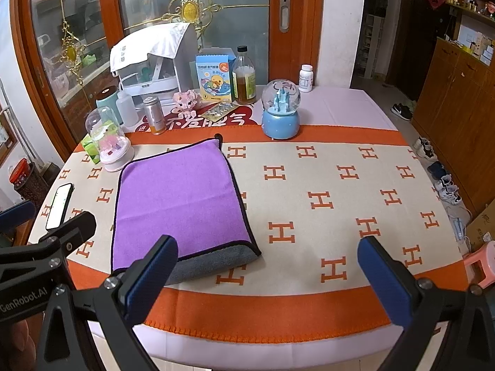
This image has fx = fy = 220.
With the gripper opened to 17 centimeters, will the blue snow globe fit between the fingers? (yes/no) -> yes
Say the depth of the blue snow globe. Roughly is fine. -> approx. 51 centimeters
